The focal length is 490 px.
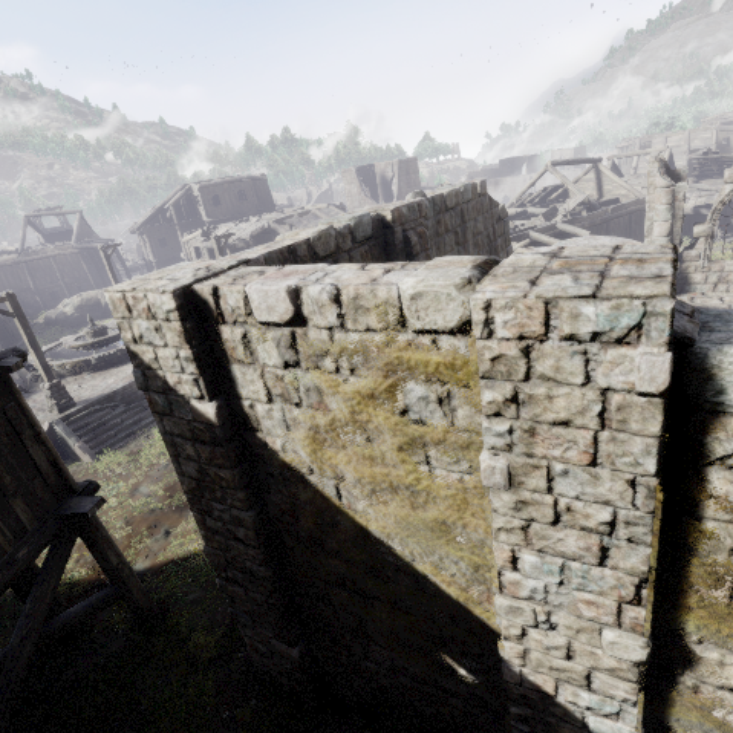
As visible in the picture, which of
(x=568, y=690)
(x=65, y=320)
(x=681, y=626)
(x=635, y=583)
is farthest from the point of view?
(x=65, y=320)

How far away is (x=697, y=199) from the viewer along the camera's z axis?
36094 mm

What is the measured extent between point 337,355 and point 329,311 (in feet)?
1.46

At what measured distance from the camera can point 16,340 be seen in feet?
124

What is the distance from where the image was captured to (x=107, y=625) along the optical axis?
11.6 metres

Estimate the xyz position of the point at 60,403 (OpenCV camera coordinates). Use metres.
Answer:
(-11.95, 1.45, 19.97)

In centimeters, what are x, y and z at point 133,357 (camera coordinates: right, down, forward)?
(-291, -11, 637)

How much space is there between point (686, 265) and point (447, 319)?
65.4ft

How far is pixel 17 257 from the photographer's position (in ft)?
153

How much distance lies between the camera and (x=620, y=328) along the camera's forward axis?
307 cm

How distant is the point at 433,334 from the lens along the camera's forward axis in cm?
415

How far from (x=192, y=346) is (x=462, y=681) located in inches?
209

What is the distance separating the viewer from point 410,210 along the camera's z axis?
9732mm

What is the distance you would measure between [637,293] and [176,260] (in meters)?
55.5

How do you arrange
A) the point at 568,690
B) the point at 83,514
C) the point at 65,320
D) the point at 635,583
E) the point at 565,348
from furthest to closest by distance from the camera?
the point at 65,320 → the point at 83,514 → the point at 568,690 → the point at 635,583 → the point at 565,348

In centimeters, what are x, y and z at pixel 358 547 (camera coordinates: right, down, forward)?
(-8, 222, 599)

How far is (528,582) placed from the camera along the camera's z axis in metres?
4.39

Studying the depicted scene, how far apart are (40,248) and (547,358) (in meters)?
56.8

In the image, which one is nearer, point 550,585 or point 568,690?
point 550,585

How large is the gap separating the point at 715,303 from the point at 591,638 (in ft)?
60.6

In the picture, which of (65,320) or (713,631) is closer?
(713,631)

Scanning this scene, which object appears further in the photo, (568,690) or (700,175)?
(700,175)

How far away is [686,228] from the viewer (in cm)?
3843
